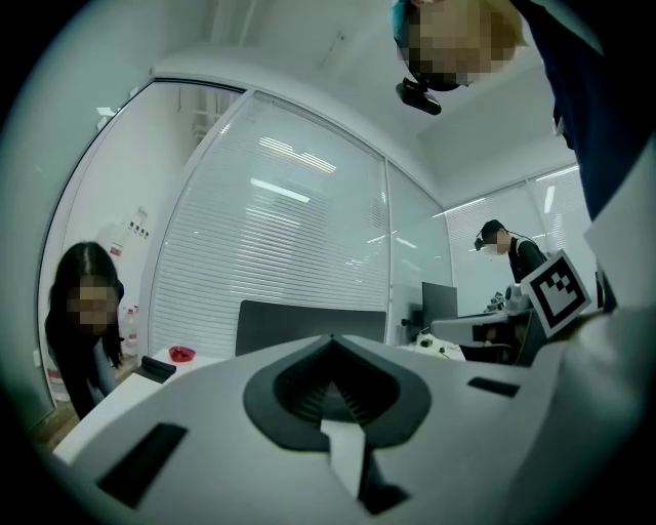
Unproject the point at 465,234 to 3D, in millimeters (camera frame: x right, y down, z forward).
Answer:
(1701, -356, 1559)

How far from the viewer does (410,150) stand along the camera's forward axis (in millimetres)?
1639

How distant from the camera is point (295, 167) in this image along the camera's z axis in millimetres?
784

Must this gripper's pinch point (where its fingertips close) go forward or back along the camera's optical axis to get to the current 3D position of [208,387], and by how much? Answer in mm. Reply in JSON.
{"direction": "back", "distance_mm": 65}

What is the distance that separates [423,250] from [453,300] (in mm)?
531

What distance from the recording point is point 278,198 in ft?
2.337

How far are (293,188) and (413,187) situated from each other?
134.2 cm

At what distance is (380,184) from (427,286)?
870 millimetres

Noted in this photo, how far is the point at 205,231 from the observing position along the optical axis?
0.534 metres

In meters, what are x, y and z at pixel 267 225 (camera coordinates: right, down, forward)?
(-0.288, -0.172, 0.668)

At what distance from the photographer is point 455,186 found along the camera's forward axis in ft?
5.471

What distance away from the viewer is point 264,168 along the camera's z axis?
69.6 cm

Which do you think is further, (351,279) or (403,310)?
(403,310)

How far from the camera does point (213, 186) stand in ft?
1.848

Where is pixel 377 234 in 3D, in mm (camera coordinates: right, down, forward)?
(322, -192, 1011)

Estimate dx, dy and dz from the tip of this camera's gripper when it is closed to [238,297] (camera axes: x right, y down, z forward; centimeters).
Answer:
(-37.9, 9.0, 45.6)

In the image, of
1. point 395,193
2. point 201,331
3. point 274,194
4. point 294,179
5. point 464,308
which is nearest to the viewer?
point 201,331

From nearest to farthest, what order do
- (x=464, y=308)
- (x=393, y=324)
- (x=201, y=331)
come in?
1. (x=201, y=331)
2. (x=393, y=324)
3. (x=464, y=308)

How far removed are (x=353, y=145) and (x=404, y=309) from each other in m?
1.338

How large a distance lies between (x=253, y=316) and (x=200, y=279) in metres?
0.261

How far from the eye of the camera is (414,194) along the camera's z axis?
1.414 meters

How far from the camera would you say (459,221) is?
1.636 metres

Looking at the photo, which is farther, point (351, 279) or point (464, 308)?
point (464, 308)

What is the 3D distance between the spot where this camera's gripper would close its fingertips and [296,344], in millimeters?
34

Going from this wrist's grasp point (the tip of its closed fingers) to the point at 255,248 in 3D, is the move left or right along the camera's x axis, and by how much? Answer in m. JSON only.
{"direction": "left", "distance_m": 0.329}

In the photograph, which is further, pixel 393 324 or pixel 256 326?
pixel 393 324

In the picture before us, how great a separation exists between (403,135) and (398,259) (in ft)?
6.204
